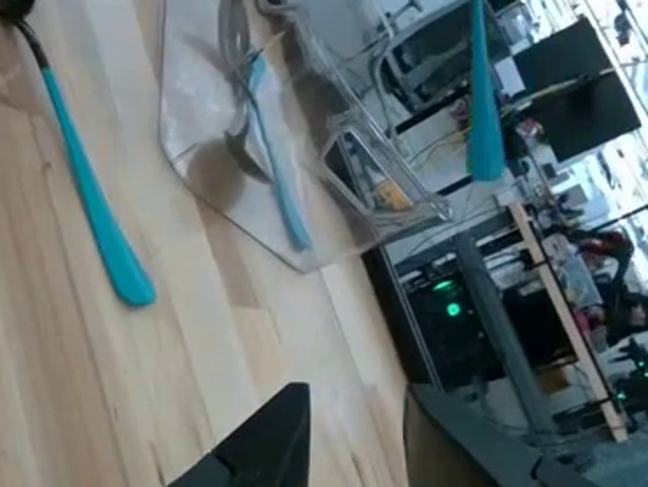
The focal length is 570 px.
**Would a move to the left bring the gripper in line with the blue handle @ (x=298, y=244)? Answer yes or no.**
yes

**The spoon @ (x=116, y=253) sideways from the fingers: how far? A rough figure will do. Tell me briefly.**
Close to 9 cm left.

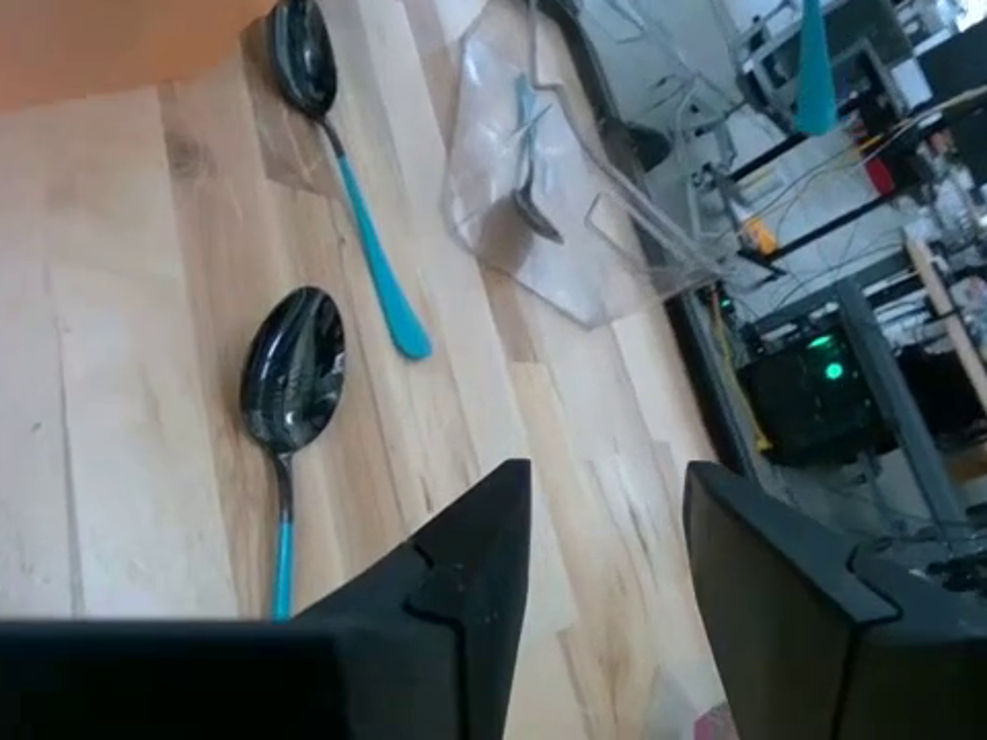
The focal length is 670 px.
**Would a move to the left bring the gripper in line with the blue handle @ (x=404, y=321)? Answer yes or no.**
yes

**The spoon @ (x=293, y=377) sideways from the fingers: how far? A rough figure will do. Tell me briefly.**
Close to 11 cm left.

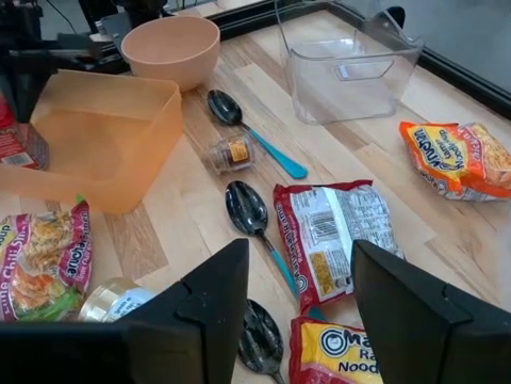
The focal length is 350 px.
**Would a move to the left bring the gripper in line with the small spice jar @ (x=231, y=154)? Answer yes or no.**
yes

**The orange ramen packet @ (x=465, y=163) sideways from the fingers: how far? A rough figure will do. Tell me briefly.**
Close to 20 cm right.

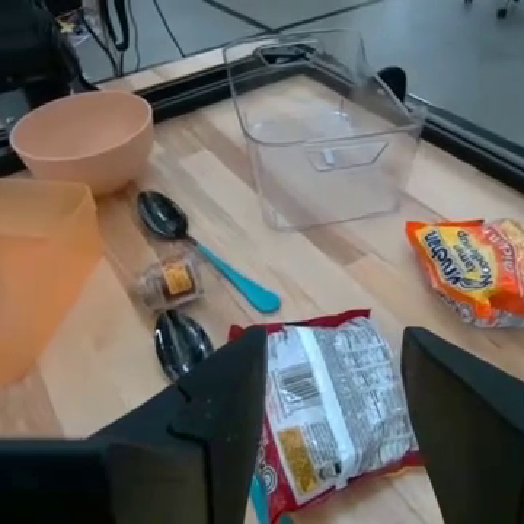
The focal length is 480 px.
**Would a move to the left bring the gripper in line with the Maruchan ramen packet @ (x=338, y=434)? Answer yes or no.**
no

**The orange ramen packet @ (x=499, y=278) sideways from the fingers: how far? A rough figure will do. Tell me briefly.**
Close to 15 cm right.

